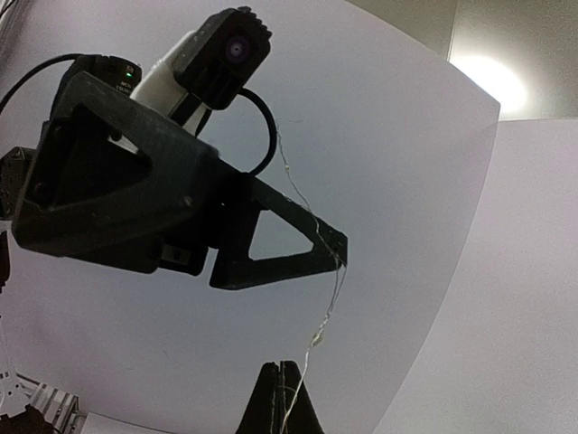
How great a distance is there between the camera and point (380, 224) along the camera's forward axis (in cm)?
57.1

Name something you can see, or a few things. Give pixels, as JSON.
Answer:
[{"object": "thin light wire", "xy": [316, 339]}]

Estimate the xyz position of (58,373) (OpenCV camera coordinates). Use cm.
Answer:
(-47.5, 33.0, 48.0)

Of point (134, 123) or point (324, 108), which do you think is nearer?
point (134, 123)

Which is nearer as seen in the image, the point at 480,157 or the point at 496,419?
the point at 496,419

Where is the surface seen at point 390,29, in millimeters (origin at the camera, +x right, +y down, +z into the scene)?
(209, -365, 503)

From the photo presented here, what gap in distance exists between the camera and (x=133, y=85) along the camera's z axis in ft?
0.604

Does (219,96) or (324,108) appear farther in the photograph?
(324,108)

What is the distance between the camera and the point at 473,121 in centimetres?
58.3

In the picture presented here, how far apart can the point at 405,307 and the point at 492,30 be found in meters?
0.949

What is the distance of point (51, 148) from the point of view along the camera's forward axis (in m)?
0.085

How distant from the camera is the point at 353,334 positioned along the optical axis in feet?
1.984

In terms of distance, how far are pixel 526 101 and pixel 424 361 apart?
0.732m

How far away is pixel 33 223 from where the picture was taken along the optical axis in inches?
3.10

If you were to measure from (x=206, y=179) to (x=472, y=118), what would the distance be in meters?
0.710

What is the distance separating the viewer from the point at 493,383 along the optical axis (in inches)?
17.50

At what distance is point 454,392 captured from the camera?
20.52 inches

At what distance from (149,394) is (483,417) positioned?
67.3 centimetres
